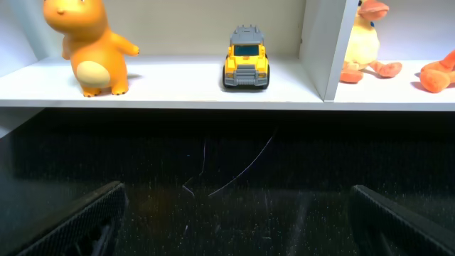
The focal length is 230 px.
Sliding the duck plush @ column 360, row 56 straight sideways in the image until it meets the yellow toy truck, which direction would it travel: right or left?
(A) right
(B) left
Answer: (B)
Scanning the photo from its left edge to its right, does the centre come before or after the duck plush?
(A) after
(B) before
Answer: (B)
